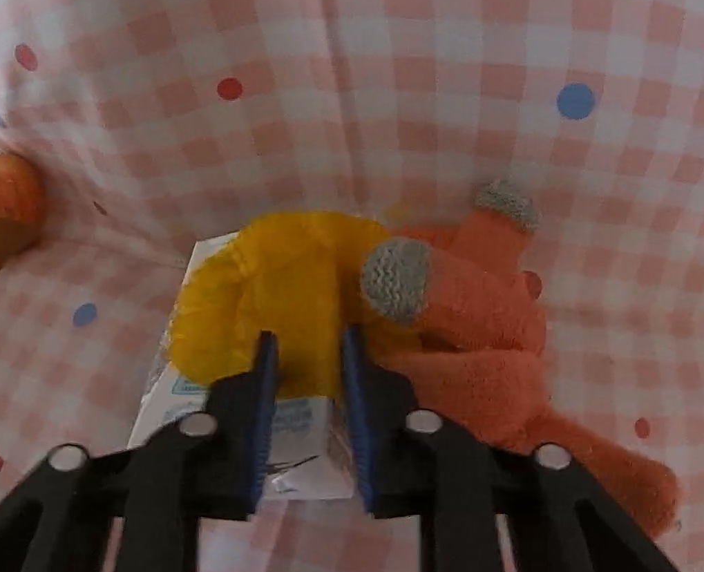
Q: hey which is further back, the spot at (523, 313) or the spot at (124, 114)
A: spot at (124, 114)
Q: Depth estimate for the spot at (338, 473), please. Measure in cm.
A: 11
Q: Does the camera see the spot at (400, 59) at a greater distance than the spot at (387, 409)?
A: Yes.
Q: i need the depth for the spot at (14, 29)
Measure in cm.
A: 11
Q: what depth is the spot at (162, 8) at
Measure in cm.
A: 11
